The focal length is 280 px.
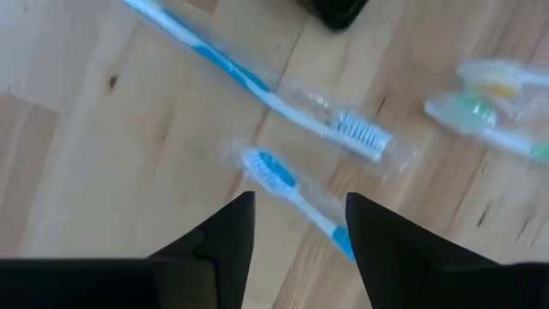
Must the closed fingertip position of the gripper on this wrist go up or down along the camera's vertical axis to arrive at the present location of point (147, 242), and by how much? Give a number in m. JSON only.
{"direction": "down", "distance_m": 0.028}

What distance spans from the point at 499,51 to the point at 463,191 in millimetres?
77

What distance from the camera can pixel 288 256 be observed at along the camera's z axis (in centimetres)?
15.4

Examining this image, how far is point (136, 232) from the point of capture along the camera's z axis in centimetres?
14.7

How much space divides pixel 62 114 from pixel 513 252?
0.259 meters

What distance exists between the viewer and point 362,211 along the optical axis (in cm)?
8.8

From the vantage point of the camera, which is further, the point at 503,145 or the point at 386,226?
the point at 503,145

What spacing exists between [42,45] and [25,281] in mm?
142

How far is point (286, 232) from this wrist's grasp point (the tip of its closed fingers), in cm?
4.9

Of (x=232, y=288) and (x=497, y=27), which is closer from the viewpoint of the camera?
(x=232, y=288)

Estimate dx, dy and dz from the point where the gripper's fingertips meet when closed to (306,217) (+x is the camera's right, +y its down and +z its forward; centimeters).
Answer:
(0.7, 1.5, 4.3)

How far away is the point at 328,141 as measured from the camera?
0.482 feet

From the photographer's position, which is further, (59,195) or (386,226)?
(59,195)

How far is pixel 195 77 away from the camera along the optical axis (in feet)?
0.454

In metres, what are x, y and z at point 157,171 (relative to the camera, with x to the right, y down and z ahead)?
(-0.060, 0.008, 0.144)

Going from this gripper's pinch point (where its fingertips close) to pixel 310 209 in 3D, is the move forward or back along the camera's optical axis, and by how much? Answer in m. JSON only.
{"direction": "forward", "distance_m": 0.042}

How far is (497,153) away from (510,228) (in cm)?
4.6

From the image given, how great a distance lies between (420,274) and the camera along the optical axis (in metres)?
0.060

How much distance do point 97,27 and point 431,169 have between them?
0.186m

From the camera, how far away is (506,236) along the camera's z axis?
0.161 metres

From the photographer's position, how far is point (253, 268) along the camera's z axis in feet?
0.505

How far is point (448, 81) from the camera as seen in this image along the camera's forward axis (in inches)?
5.77

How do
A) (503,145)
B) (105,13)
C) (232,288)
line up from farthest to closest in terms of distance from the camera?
1. (503,145)
2. (105,13)
3. (232,288)

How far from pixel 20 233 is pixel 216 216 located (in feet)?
0.435

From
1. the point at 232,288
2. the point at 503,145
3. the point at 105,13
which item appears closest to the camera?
the point at 232,288

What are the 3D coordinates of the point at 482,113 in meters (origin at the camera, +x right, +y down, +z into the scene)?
(0.113, -0.023, 0.150)

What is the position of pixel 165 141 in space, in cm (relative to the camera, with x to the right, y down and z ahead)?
(-5.6, -0.7, 14.2)
